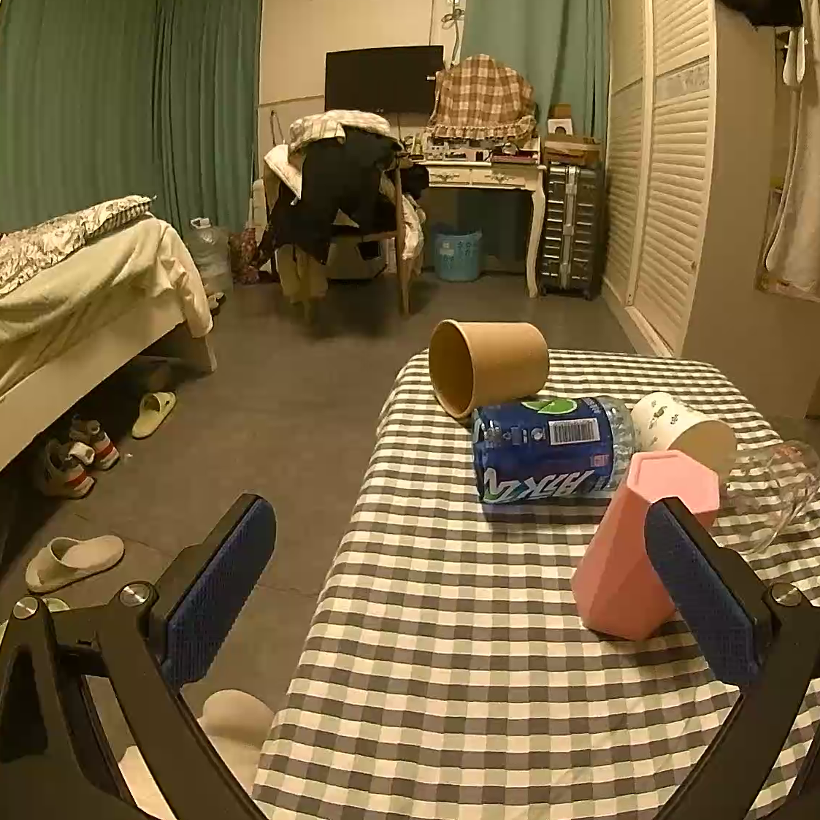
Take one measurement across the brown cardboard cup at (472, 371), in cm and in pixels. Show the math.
Real size ≈ 11.8 cm
Endpoints: (428, 371), (549, 371)
Size in the image = 549 - 428 = 121 px
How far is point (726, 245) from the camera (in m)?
1.10
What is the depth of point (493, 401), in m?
0.39
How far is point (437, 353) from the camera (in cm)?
44.1
